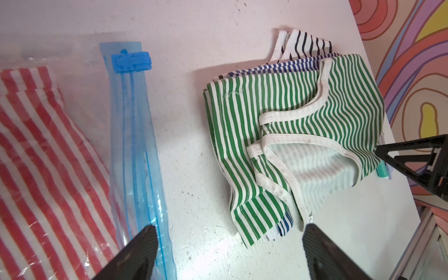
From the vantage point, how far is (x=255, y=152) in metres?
0.203

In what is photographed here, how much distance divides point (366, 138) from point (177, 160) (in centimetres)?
31.2

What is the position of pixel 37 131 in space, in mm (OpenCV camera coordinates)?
(-141, -6, 140)

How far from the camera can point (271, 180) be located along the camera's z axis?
20.3 centimetres

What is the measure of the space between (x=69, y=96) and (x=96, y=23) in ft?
0.243

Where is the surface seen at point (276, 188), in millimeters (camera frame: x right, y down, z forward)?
(60, 52, 206)

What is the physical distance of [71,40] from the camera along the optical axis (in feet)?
0.552

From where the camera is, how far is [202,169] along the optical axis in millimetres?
209

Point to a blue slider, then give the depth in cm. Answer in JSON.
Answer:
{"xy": [130, 61], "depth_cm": 15.7}

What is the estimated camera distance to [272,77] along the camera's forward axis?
228 mm

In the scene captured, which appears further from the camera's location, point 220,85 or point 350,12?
point 350,12

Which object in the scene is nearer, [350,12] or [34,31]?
[34,31]

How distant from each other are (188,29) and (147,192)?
0.181 metres

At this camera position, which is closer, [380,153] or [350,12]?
[380,153]

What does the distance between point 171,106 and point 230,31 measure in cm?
13.2

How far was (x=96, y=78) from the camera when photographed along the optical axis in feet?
0.570

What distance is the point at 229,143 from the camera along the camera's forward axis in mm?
205

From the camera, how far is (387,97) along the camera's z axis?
44.5 cm
